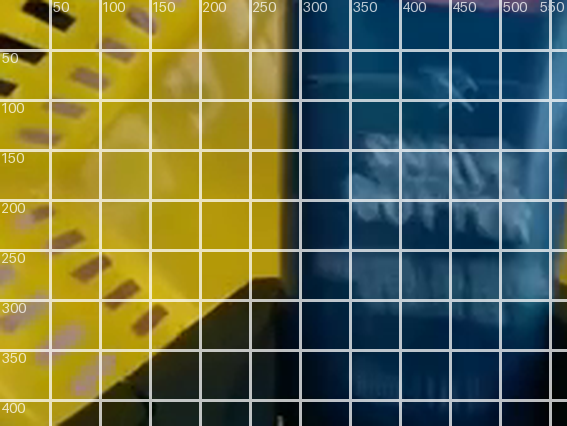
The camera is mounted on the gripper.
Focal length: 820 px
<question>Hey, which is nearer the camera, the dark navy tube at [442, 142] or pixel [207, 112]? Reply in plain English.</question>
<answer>The dark navy tube at [442, 142] is the nearer one.</answer>
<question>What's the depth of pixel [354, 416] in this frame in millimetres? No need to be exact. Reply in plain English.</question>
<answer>I'd say 85 mm.</answer>
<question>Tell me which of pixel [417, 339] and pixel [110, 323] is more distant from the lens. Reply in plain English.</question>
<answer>Pixel [110, 323] is more distant.</answer>
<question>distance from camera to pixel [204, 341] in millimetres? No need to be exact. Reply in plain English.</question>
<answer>84 mm or so.</answer>
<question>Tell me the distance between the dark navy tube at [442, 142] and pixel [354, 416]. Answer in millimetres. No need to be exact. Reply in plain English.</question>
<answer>It's about 30 mm.</answer>
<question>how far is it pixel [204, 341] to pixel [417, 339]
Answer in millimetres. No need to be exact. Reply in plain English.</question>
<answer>~21 mm</answer>
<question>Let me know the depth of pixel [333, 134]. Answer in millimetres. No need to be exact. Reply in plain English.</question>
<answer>Somewhere near 78 mm.</answer>
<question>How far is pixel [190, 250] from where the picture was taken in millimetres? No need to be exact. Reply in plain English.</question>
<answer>I'd estimate 164 mm.</answer>
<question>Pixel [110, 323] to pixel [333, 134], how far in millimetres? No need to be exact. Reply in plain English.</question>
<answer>The distance is about 77 mm.</answer>
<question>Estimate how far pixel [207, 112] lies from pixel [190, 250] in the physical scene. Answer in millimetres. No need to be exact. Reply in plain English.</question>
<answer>Just about 28 mm.</answer>
